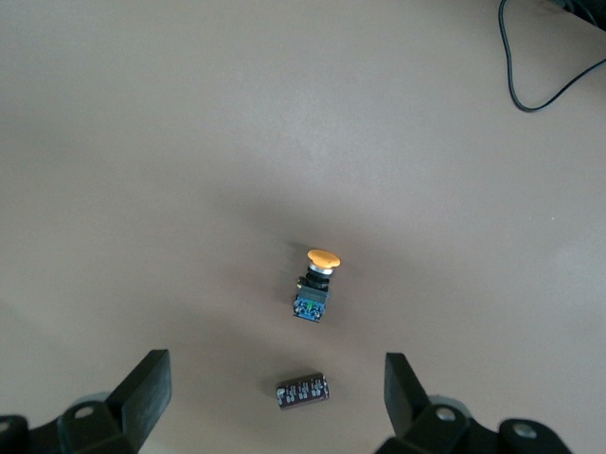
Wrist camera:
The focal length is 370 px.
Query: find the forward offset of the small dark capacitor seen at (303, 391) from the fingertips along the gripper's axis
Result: 26.7 centimetres
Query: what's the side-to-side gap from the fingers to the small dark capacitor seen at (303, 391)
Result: right: 1.1 centimetres
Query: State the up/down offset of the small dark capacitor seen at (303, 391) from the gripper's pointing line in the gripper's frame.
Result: down: 17.3 centimetres
